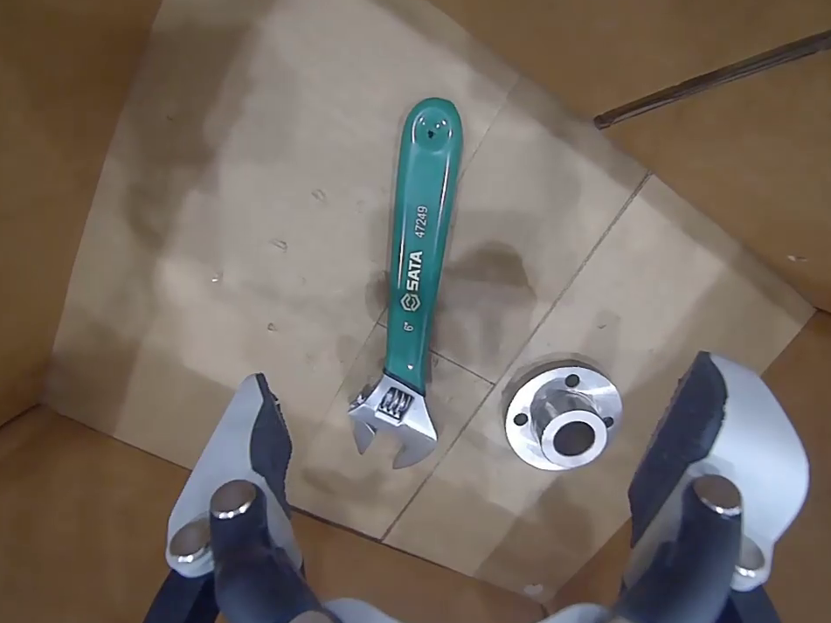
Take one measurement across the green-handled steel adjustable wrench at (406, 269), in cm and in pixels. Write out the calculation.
Real span ≈ 13.4 cm
Edge pixels: (392, 430), (421, 102)
Span in the image = √((421 − 392)² + (430 − 102)²) = 329 px
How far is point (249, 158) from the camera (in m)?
0.153
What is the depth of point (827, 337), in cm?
18.7
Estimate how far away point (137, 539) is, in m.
0.154
